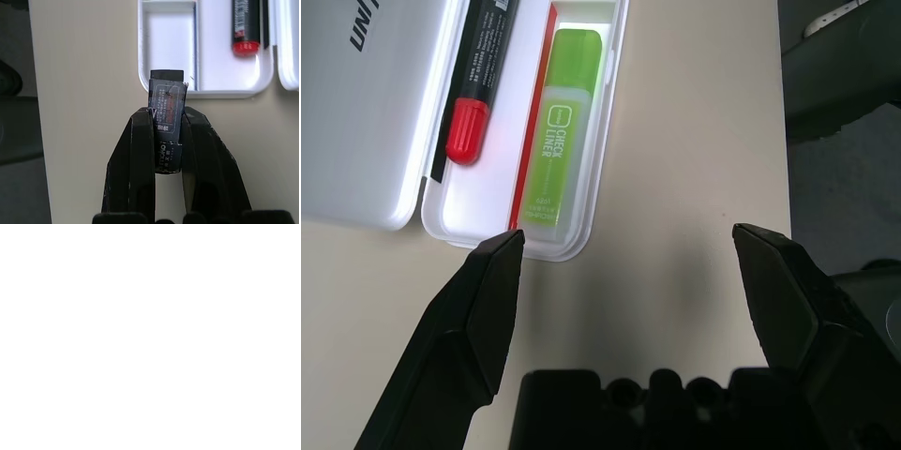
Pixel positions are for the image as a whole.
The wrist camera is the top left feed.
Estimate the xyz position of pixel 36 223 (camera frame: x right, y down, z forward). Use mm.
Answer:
(-400, 394, 924)

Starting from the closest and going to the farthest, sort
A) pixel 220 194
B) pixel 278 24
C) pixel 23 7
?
pixel 220 194
pixel 278 24
pixel 23 7

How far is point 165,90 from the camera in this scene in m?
0.11

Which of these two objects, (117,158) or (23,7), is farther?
(23,7)

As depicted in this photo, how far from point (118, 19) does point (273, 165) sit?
0.477 feet

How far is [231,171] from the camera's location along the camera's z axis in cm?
8.3

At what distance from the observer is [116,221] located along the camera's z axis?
6.2cm

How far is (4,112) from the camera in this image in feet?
1.08

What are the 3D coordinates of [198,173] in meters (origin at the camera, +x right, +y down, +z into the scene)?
(0.015, 0.019, 0.081)

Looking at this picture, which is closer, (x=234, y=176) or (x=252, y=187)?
(x=234, y=176)

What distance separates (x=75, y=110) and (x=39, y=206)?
88.5 cm

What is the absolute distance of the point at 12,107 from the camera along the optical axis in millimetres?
339

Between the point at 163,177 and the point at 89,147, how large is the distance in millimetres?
54

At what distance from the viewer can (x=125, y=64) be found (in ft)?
0.59

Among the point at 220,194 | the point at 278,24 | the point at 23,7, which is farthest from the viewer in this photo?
the point at 23,7

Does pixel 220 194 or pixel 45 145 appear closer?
pixel 220 194

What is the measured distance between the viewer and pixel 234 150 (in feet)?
0.58

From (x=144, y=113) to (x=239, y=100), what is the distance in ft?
0.30

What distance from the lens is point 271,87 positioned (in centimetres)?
17.6

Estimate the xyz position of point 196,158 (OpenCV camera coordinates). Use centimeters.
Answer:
(1.5, 1.5, 8.6)

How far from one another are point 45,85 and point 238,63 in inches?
5.27

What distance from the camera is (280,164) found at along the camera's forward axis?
174 millimetres

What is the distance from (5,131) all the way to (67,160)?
0.19m
